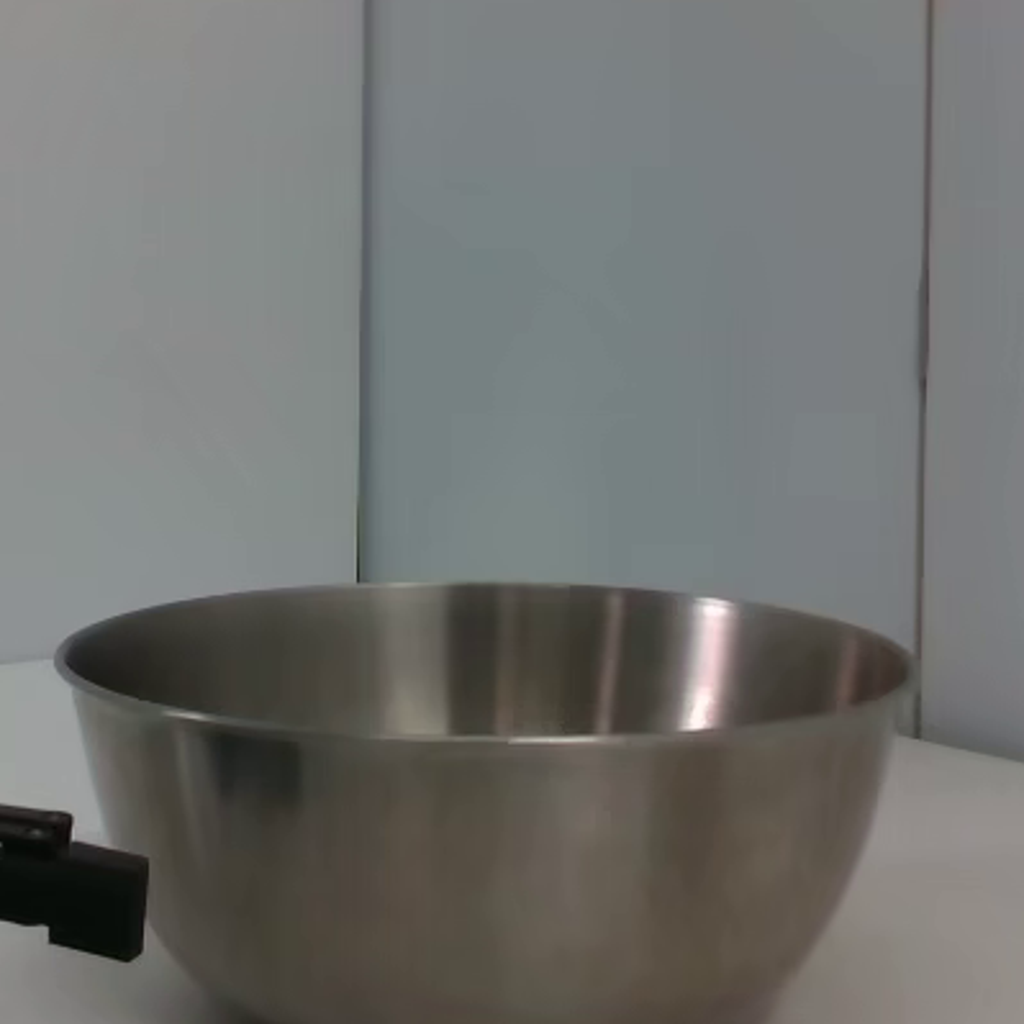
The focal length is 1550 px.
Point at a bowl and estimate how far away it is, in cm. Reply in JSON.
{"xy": [447, 825], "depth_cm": 32.1}
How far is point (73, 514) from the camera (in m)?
0.926
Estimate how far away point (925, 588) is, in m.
0.714
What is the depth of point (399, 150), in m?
1.001
